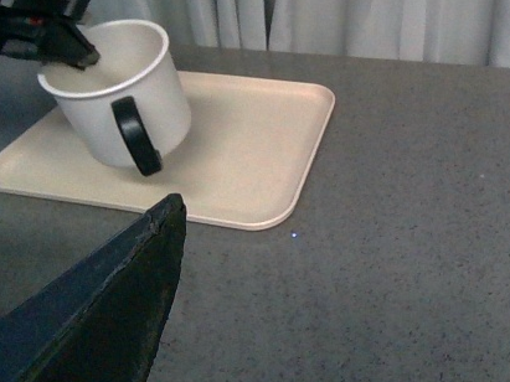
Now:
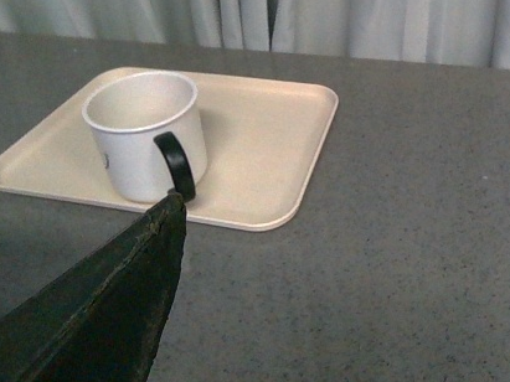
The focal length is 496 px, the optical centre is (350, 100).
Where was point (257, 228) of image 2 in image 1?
[253, 227]
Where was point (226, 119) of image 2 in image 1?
[222, 118]
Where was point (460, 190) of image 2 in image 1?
[457, 188]
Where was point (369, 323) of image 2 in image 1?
[365, 321]
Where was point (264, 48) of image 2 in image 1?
[261, 48]
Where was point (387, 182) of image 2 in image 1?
[384, 181]
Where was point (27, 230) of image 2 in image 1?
[24, 229]
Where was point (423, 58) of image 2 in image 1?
[420, 57]
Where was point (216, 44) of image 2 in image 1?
[213, 43]
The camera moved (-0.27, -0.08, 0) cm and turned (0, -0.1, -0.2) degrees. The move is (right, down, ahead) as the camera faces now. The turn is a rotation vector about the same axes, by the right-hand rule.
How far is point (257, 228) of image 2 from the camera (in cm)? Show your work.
In image 1: (253, 227)
Lens distortion: small
Corrected for the turn = (253, 227) rotated by (0, 0.1, 0.2) degrees = (253, 227)
Shift in x = 253 − 257 = -4 px, too small to triangulate
Depth by eye ≈ 40.7 cm
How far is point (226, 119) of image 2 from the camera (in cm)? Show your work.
In image 1: (222, 118)
Lens distortion: small
Corrected for the turn = (222, 118) rotated by (0, 0.1, 0.2) degrees = (223, 118)
Shift in x = 223 − 226 = -3 px, too small to triangulate
Depth by eye ≈ 55.2 cm
